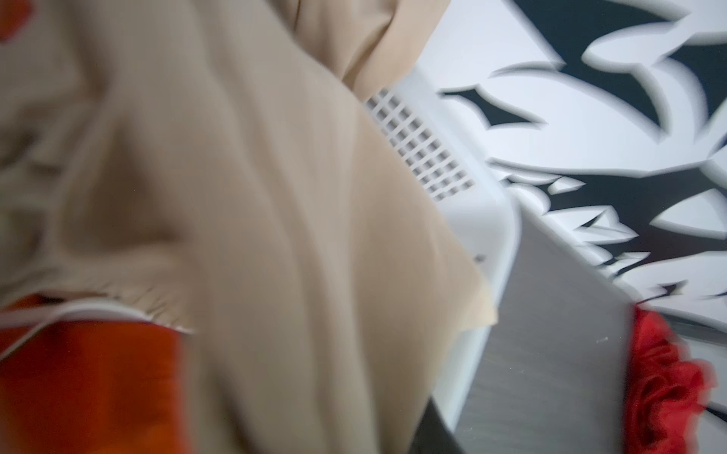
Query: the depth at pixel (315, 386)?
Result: 7.6 centimeters
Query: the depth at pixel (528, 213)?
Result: 41.4 centimeters
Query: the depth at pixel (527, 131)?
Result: 32.9 centimeters
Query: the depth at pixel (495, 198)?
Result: 20.5 centimeters
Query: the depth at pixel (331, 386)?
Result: 7.2 centimeters
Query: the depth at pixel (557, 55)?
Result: 24.2 centimeters
